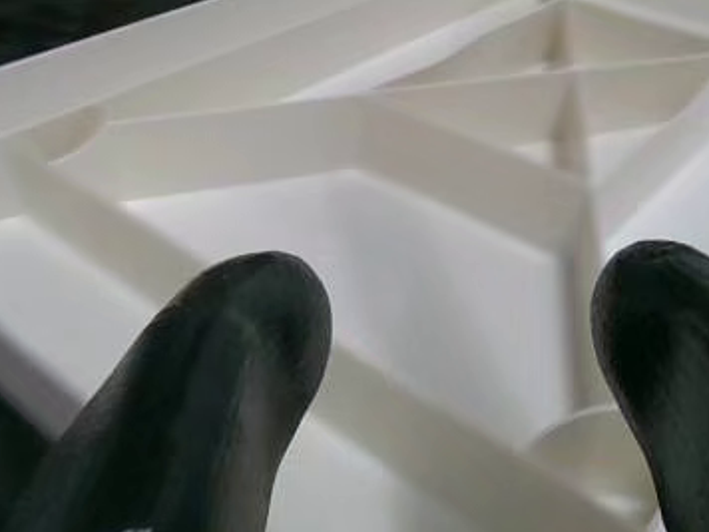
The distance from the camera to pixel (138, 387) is 3in.
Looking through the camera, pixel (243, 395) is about 3in away.
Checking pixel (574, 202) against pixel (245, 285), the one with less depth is pixel (245, 285).
